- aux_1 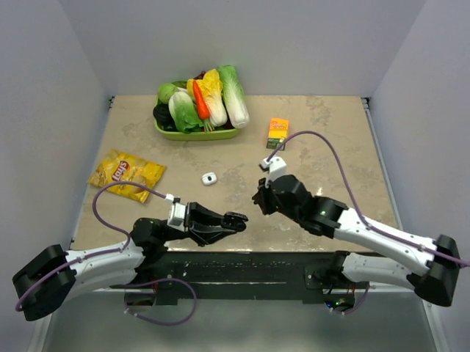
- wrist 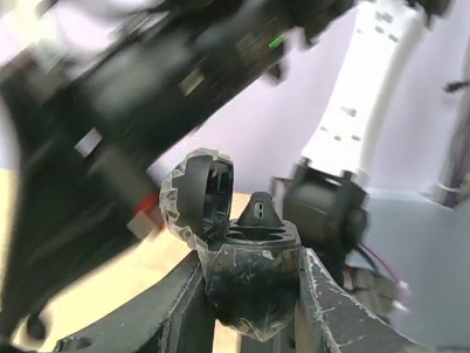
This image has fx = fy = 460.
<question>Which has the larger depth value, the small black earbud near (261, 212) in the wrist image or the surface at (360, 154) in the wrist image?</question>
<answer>surface at (360, 154) in the wrist image</answer>
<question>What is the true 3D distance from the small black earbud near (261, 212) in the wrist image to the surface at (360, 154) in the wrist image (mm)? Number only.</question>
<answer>324</answer>
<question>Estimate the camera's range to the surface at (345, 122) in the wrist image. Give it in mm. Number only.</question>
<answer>452</answer>
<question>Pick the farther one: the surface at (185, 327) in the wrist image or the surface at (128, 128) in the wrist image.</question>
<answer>surface at (128, 128) in the wrist image</answer>
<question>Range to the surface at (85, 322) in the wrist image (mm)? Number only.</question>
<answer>467</answer>
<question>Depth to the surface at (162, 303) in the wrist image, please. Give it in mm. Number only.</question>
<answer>97</answer>
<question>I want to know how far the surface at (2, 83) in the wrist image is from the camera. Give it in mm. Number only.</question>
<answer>198</answer>
